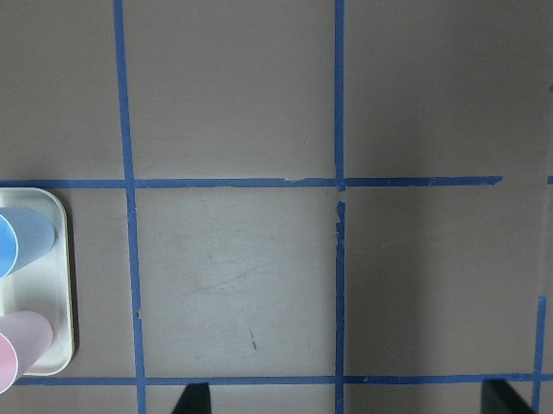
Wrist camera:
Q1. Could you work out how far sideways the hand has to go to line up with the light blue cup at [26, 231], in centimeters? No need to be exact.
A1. 30 to the left

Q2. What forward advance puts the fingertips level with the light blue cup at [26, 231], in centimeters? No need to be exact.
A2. 29

